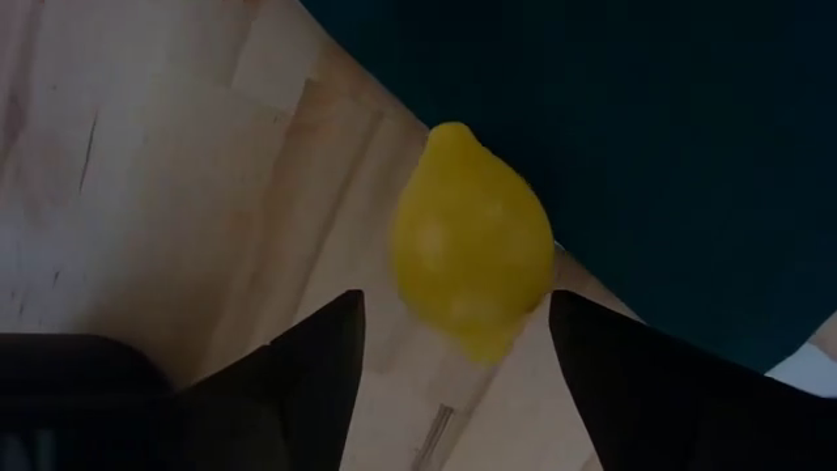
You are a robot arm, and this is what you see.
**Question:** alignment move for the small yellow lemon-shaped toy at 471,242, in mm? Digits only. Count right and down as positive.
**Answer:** 2, -19

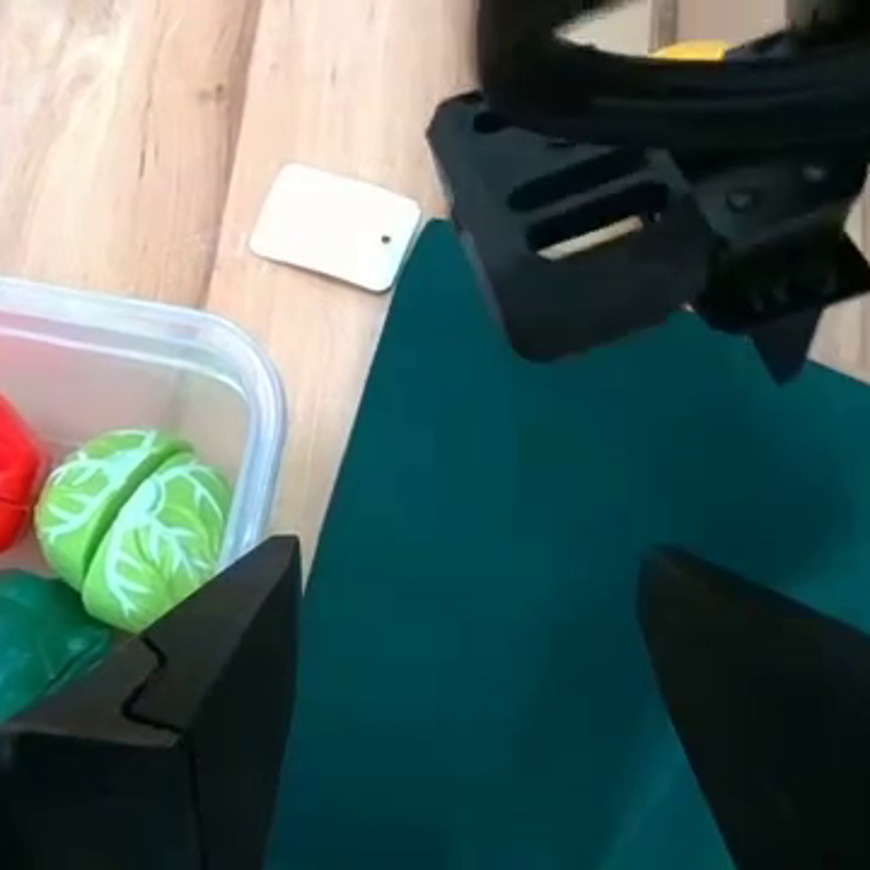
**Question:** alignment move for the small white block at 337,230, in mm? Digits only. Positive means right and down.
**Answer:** -28, -30

